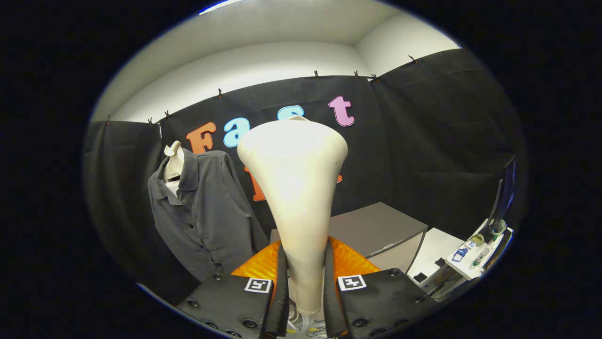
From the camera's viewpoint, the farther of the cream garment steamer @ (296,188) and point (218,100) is point (218,100).
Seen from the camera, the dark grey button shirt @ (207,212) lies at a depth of 0.39 meters.
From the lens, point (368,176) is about 1.16 meters away.
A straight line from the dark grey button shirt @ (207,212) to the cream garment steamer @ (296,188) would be 0.43 meters long.
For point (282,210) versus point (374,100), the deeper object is point (374,100).
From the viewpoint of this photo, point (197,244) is 0.36 meters away.
